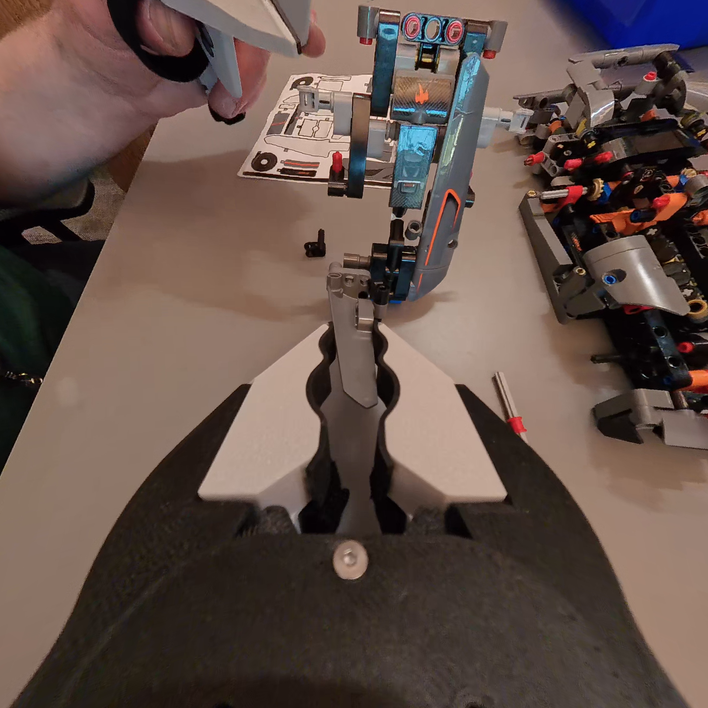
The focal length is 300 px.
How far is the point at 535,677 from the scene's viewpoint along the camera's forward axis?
3.8 centimetres

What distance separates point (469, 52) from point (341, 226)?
0.133 m

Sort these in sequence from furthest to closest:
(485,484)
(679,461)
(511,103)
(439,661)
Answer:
(511,103) > (679,461) > (485,484) > (439,661)

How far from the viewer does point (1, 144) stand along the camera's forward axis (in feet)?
0.812

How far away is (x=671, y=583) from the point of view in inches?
5.15

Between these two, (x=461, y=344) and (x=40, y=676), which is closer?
(x=40, y=676)

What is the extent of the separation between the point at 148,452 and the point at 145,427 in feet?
0.053

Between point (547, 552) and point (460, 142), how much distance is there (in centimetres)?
14.2

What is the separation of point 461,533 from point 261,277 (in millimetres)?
204

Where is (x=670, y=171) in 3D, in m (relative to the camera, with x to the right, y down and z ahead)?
(0.203, -0.117, 0.190)

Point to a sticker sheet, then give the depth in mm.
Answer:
(295, 126), 283 mm

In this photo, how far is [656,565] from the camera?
134 millimetres

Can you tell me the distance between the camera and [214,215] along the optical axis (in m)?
0.248

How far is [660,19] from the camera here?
25.0 cm

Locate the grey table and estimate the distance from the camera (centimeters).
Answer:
(191, 306), 21.3 centimeters

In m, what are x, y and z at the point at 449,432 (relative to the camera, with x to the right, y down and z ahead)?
(0.025, 0.021, 0.078)

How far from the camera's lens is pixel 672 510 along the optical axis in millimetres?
141

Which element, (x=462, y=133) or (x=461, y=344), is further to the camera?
(x=461, y=344)

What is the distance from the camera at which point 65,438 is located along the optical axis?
0.598 feet

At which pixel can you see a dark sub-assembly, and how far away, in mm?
(417,160), 130 mm
